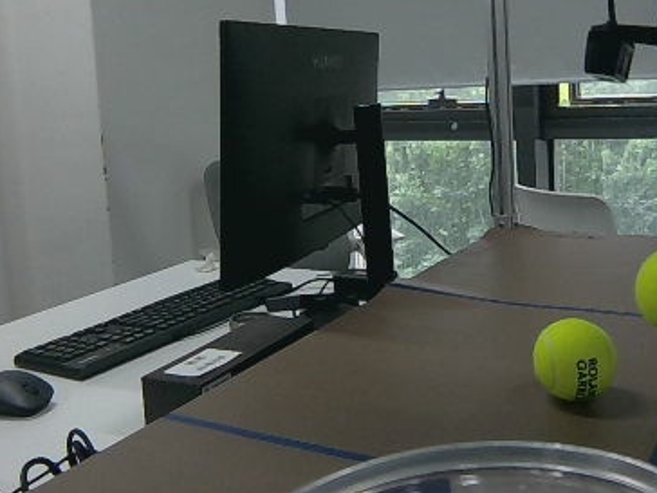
Please work out how wide the yellow tennis ball at <573, 356> is.
(A) 0.068 m (B) 0.015 m (C) 0.032 m (D) 0.007 m
A
Where along the depth axis is the yellow tennis ball at <573, 356>, counting from the camera?
(A) 0.685 m (B) 1.339 m (C) 0.351 m
A
Can you tell how far the monitor at <300, 125> is from the camera?
(A) 0.654 m (B) 1.124 m
B
